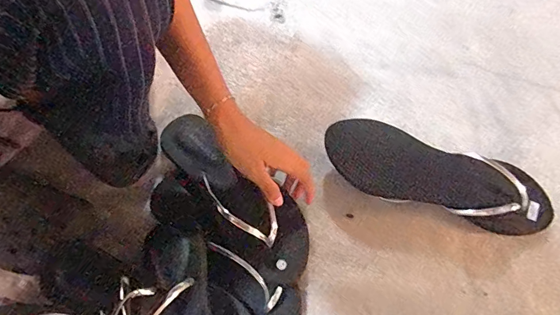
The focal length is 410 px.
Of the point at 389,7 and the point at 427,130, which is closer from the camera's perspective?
the point at 427,130

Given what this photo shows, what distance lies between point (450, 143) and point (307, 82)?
0.220 meters

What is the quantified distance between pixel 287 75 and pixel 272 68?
0.080 feet

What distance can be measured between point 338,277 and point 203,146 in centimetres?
24.1

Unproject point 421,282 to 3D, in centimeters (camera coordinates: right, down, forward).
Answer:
(17.7, 15.7, 51.3)

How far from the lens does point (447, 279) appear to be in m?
0.515

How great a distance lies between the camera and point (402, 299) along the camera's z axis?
1.661 ft

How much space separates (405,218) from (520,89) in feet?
0.900

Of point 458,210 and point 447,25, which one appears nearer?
point 458,210

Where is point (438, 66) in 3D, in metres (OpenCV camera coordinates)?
(0.238, -0.136, 0.610)

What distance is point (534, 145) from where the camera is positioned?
1.901ft

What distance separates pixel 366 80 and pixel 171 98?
11.25 inches

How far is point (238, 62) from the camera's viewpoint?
1.961 ft

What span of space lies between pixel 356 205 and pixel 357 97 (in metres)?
0.161

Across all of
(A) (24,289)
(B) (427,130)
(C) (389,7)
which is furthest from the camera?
(C) (389,7)

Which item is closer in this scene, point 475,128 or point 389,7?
point 475,128

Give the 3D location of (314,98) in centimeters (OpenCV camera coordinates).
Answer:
(5.0, -8.6, 58.6)

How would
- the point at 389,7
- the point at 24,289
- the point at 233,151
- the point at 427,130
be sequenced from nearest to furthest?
the point at 233,151, the point at 24,289, the point at 427,130, the point at 389,7

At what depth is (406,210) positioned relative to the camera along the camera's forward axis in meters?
0.536

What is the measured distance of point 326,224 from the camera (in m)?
0.530

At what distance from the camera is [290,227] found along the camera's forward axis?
507 millimetres

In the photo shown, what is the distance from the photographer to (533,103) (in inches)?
23.63

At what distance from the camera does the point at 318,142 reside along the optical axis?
56.7 centimetres
